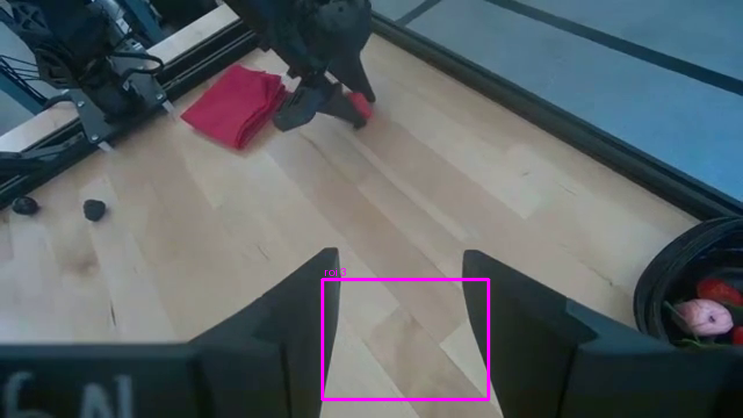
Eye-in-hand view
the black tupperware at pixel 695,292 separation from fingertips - 29.2 centimeters
